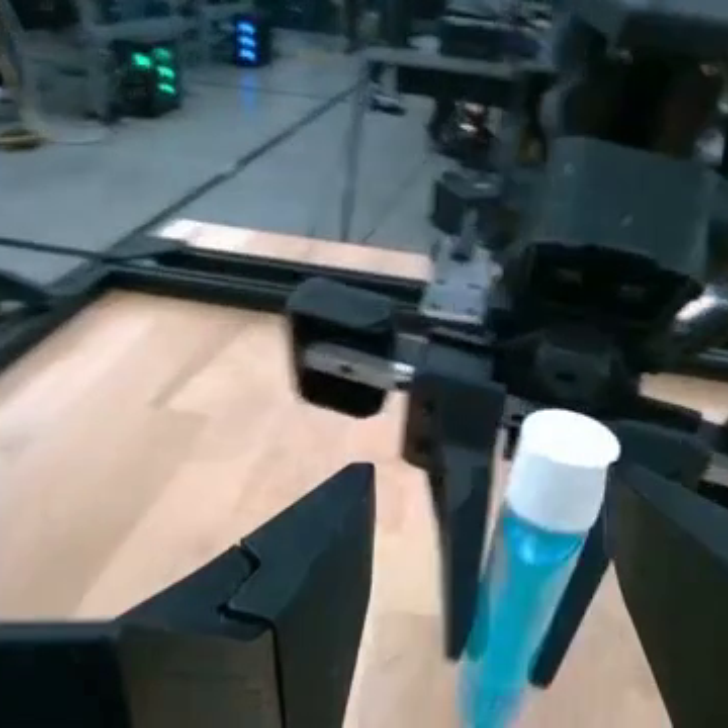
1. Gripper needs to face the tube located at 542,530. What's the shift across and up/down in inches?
0.6 inches to the right, 1.1 inches down.
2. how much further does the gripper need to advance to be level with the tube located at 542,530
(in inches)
1.2 inches.
